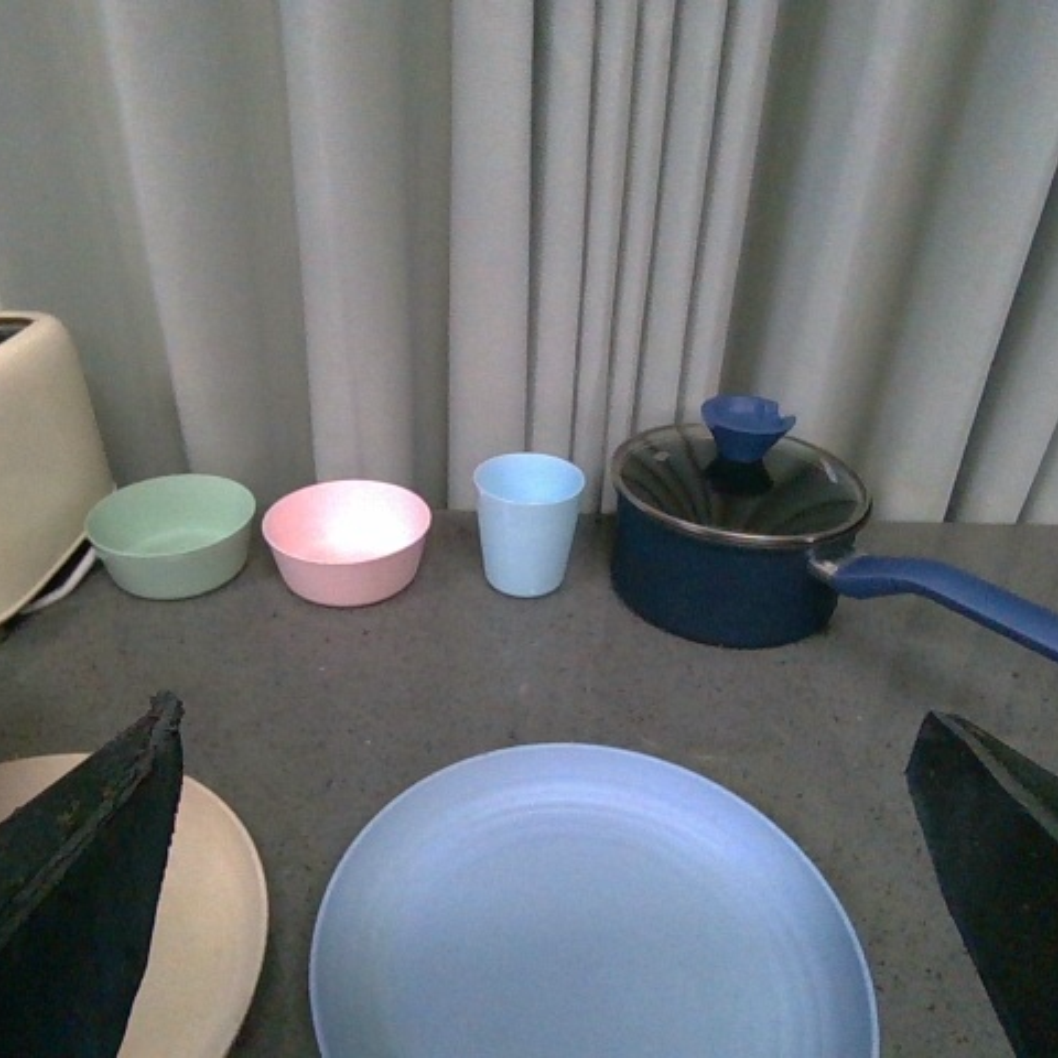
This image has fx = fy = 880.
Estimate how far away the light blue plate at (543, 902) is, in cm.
37.4
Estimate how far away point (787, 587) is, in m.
0.538
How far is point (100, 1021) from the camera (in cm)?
8.2
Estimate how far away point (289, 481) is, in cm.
74.9
